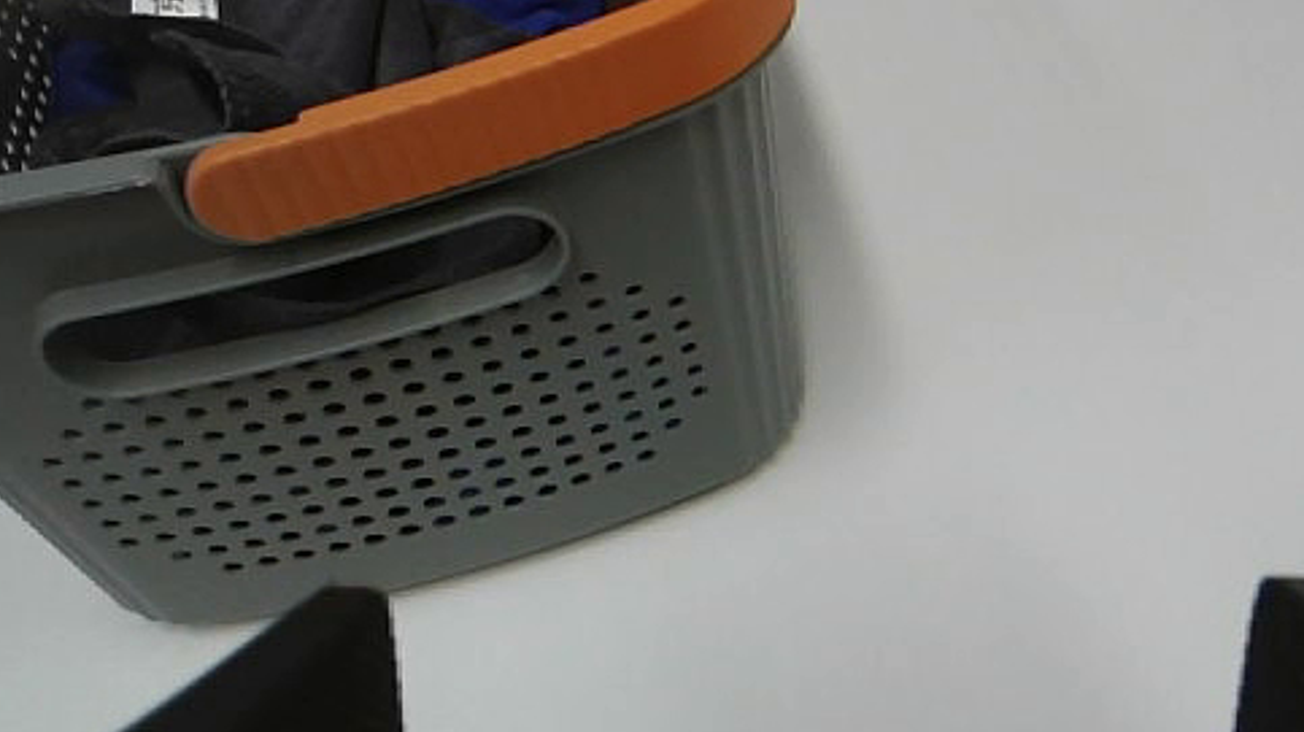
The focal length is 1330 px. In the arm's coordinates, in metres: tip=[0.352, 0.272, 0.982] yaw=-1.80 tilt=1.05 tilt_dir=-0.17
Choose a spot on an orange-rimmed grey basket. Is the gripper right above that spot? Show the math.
Orange-rimmed grey basket: pixel (500, 411)
Going straight down, the gripper lands: below the picture
Gap right in the picture: about -0.100 m
Gap up in the picture: about 0.163 m
Picture right, in the arm's axes = (cos(yaw), sin(yaw)) = (cos(-1.80), sin(-1.80)) = (-0.227, -0.974)
Picture up, in the arm's axes = (-sin(yaw), cos(yaw)) = (0.974, -0.227)
Move = gap right * picture right + gap up * picture up = -0.100 * (-0.227, -0.974) + 0.163 * (0.974, -0.227) = (0.181, 0.060) m
Goal = tip + move = (0.352, 0.272) + (0.181, 0.060) = (0.533, 0.332) m
Distance to move = sqrt(0.181^2 + 0.060^2) = 0.191 m
Lined up (within 0.02 m)? 0.191 >= 0.02, so no
